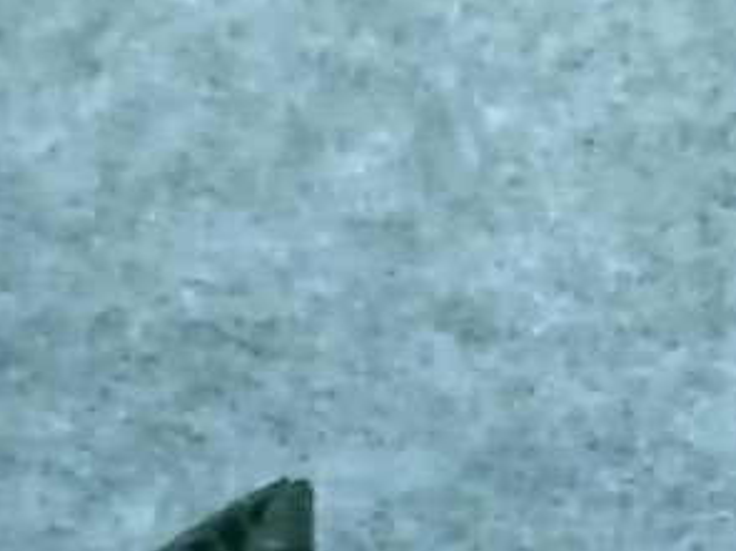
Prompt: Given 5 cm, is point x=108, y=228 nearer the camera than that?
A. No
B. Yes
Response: A. No

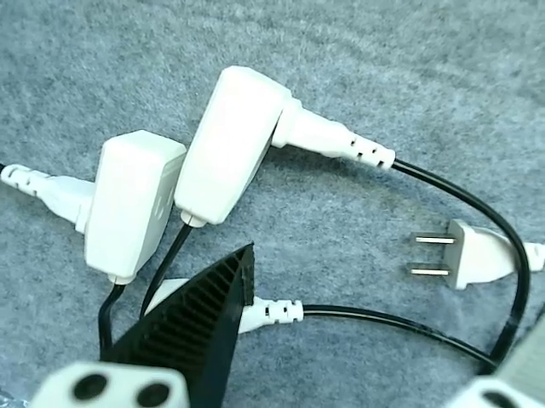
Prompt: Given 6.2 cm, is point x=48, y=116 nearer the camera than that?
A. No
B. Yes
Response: A. No

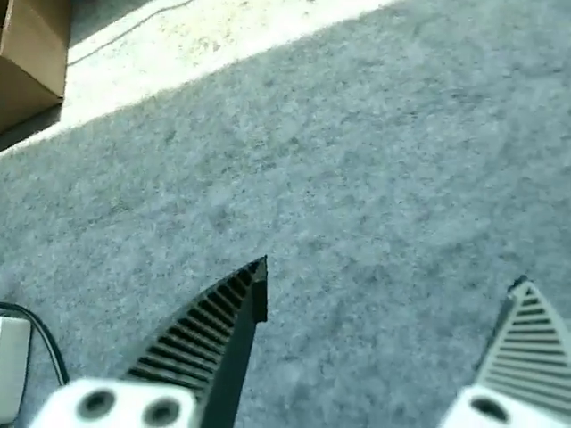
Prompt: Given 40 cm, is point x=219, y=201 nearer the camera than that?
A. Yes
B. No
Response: A. Yes

